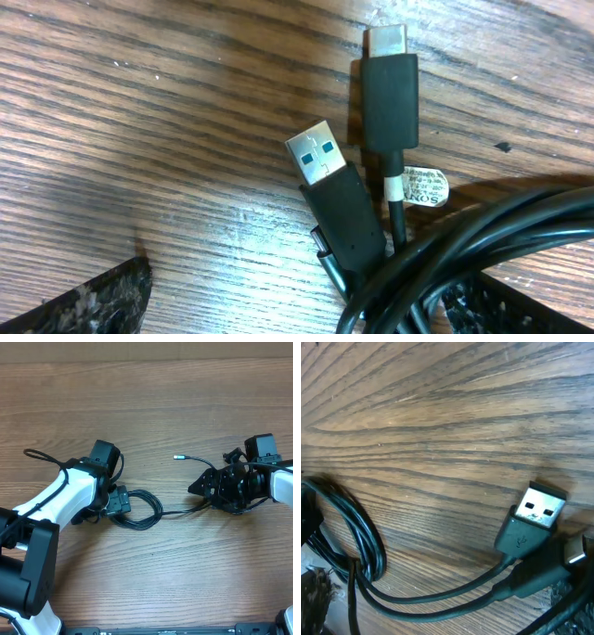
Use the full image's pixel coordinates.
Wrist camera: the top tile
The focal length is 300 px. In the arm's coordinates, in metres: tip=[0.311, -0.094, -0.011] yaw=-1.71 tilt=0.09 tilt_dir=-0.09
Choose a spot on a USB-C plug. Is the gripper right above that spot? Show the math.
USB-C plug: at (388, 84)
Spot straight below the gripper: (294, 272)
Error right in the picture ≈ 0.020 m
Error up in the picture ≈ 0.059 m
Picture right, in the arm's axes = (cos(yaw), sin(yaw)) = (cos(-1.71), sin(-1.71)) = (-0.139, -0.990)
Picture up, in the arm's axes = (-sin(yaw), cos(yaw)) = (0.990, -0.139)
Move = error right × picture right + error up × picture up = 0.020 × (-0.139, -0.990) + 0.059 × (0.990, -0.139) = (0.056, -0.028) m
Target = tip + move = (0.311, -0.094) + (0.056, -0.028) = (0.367, -0.122) m
Length of the move = √(0.056² + (-0.028)²) = 0.063 m
Lined up (within 0.02 m)? 0.063 ≥ 0.02, so no
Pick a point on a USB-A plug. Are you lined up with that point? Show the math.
USB-A plug: at (319, 159)
Spot straight below the gripper: (294, 272)
Error right in the picture ≈ 0.005 m
Error up in the picture ≈ 0.041 m
Picture right, in the arm's axes = (cos(yaw), sin(yaw)) = (cos(-1.71), sin(-1.71)) = (-0.139, -0.990)
Picture up, in the arm's axes = (-sin(yaw), cos(yaw)) = (0.990, -0.139)
Move = error right × picture right + error up × picture up = 0.005 × (-0.139, -0.990) + 0.041 × (0.990, -0.139) = (0.040, -0.011) m
Target = tip + move = (0.311, -0.094) + (0.040, -0.011) = (0.351, -0.105) m
Length of the move = √(0.040² + (-0.011)²) = 0.041 m
Lined up (within 0.02 m)? 0.041 ≥ 0.02, so no
